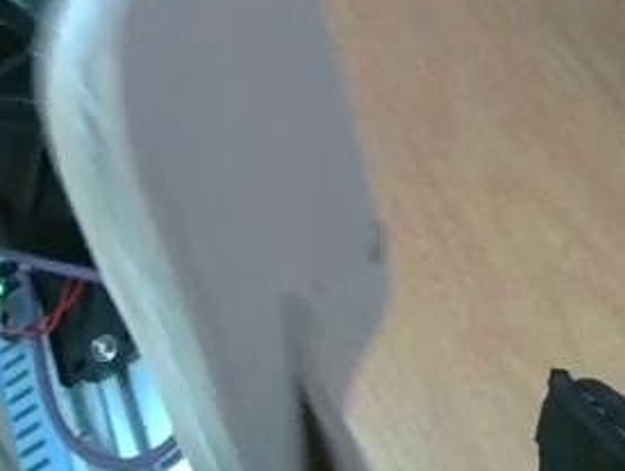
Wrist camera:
Depth to the spot at (430, 424), please. (Unit: inches)
Answer:
17.1
How much is the distance from the spot at (605, 55) to the spot at (505, 114), in inches?
Answer:
2.2
What distance is the spot at (505, 114) from the camera at, in inches?
Answer:
18.4
What's the z-distance of the spot at (535, 130) from the camera, in inches?
Answer:
18.1
For the spot at (130, 353) and the spot at (467, 399), which is farther from the camera?
Answer:
spot at (130, 353)
At what distance from the camera does the spot at (510, 228) appear, in inches?
Answer:
17.7
